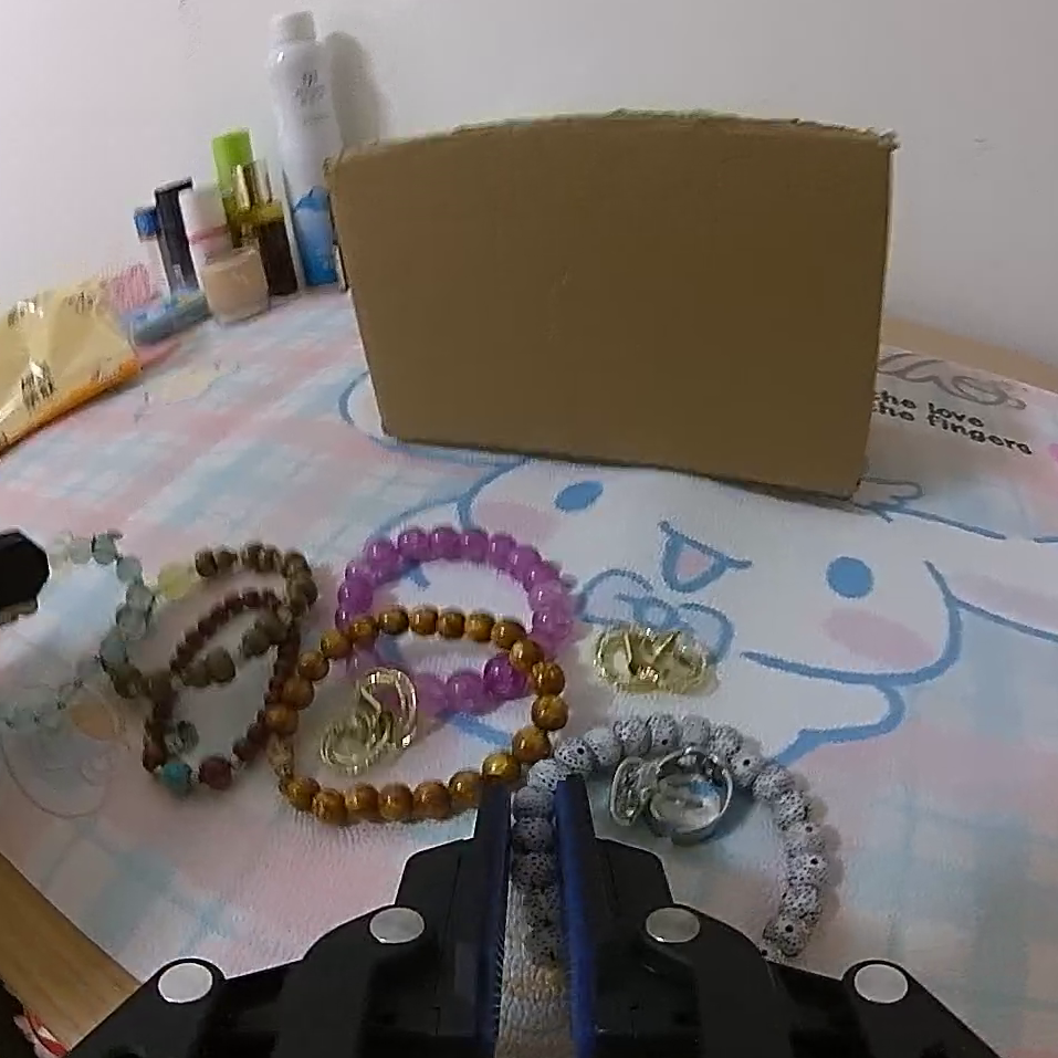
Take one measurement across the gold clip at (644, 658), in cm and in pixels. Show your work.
Actual span: about 3.0 cm
Edge pixels: (591, 657), (713, 661)
Span in the image = sqrt((713 - 591)^2 + (661 - 657)^2) = 122 px
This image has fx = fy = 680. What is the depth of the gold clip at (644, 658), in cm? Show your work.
Distance = focal length * actual span / span in the image = 680 * 3.0 / 122 = 16.7 cm
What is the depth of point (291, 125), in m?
0.386
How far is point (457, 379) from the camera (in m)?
0.223
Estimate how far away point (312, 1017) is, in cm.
6.1
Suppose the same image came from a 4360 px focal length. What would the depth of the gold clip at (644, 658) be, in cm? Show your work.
Distance = focal length * actual span / span in the image = 4360 * 3.0 / 122 = 107.2 cm
